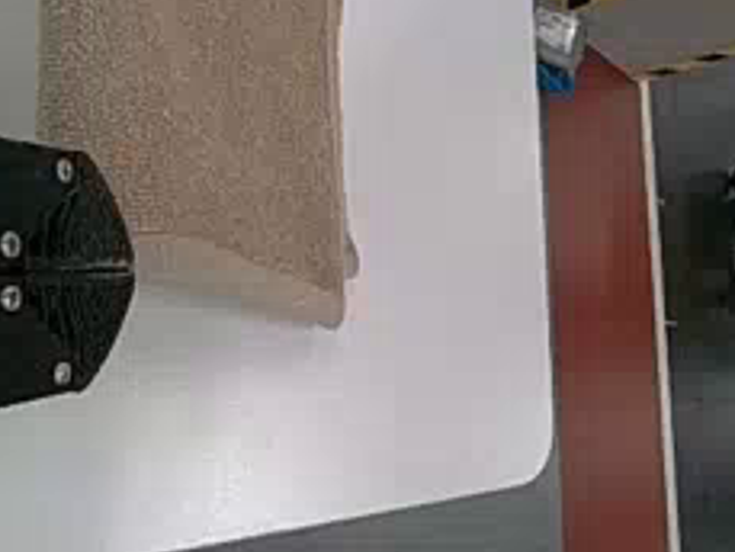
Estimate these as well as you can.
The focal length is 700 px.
farther from camera: the towel at [207, 91] than point [569, 271]?
no
How much distance separates the camera from point [309, 393]? Use cm.
32.0
What is the distance between the camera and point [396, 489]? Use cm.
35.2
what depth is point [672, 361] at
Use cm.
293.0
